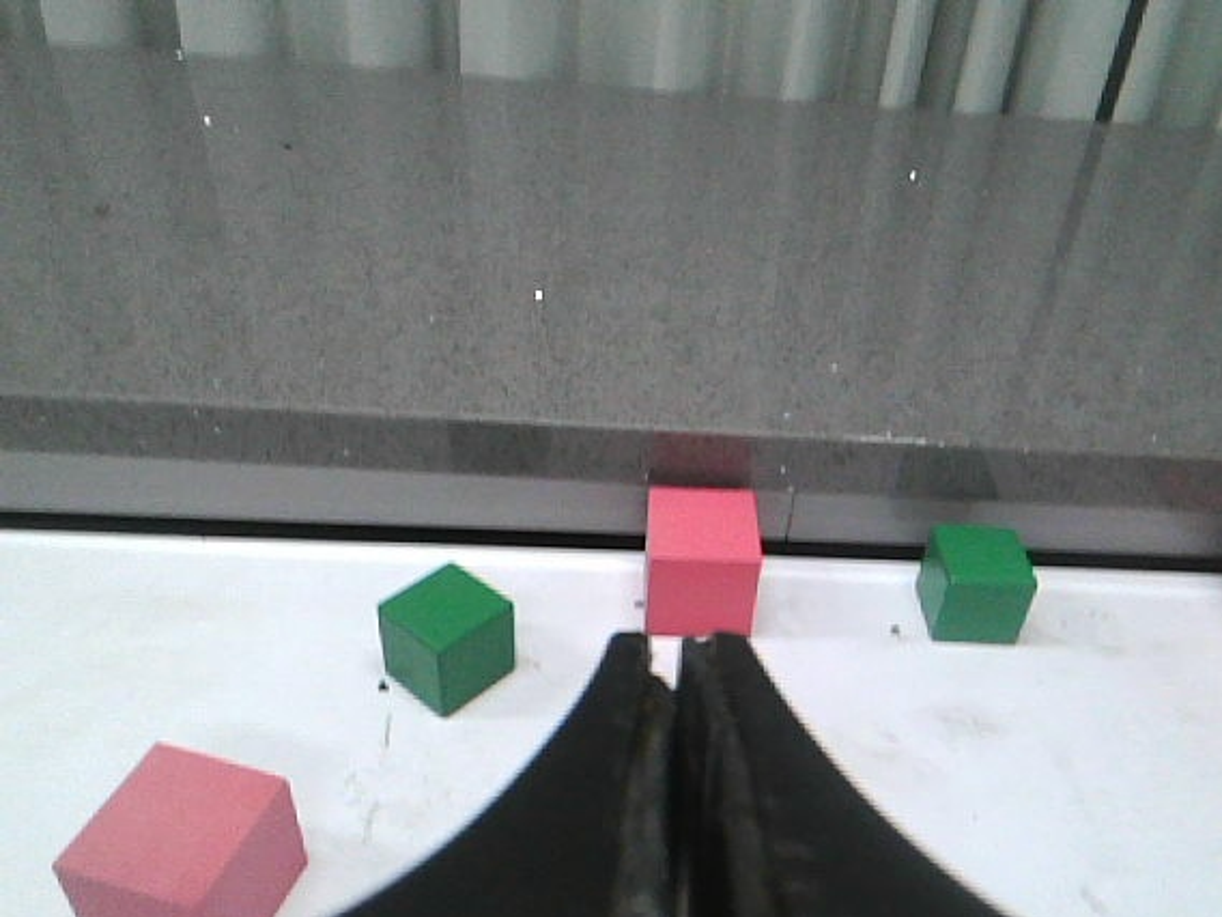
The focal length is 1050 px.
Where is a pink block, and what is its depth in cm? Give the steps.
Location: (179, 872)
Opposite edges: (102, 808), (271, 914)
Apparent span = √((271 − 102)² + (914 − 808)²) = 199 px
Actual span ≈ 7.8 cm
Depth = focal length × actual span / apparent span = 1050 × 7.8 / 199 = 41.2 cm
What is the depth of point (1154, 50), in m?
1.107
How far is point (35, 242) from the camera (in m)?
0.701
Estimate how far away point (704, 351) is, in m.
0.651
